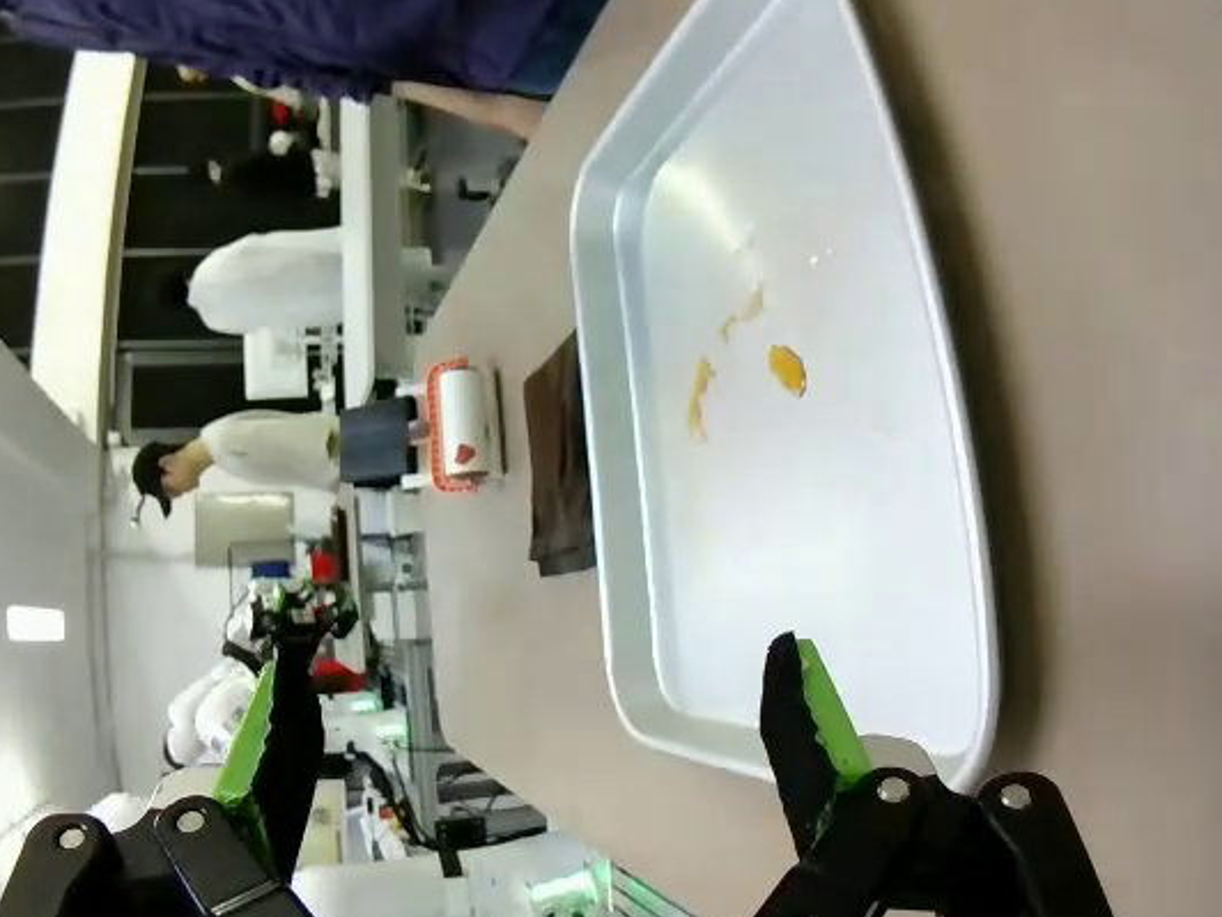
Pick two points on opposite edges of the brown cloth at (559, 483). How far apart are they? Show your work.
Physical size: about 17.1 cm
Edge pixels: (554, 353), (564, 574)
Apparent size = sqrt((564 - 554)^2 + (574 - 353)^2) = 221 px
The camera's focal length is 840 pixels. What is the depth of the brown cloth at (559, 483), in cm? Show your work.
Distance from the camera = focal length * physical size / apparent size = 840 * 17.1 / 221 = 65.0 cm
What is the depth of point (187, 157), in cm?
566.0
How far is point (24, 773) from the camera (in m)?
3.349
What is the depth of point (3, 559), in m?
3.559
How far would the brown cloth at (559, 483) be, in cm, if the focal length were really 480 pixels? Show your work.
Distance from the camera = focal length * physical size / apparent size = 480 * 17.1 / 221 = 37.1 cm
